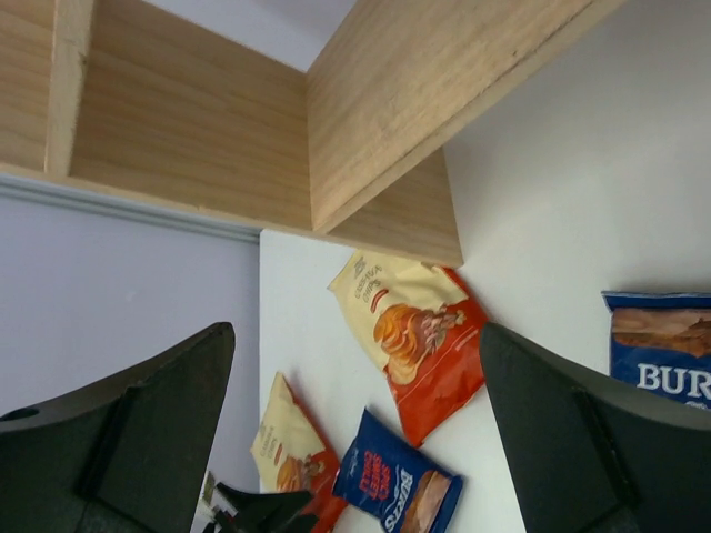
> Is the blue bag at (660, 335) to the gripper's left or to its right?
I'm going with right.
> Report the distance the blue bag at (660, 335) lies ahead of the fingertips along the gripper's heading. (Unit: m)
0.094 meters.
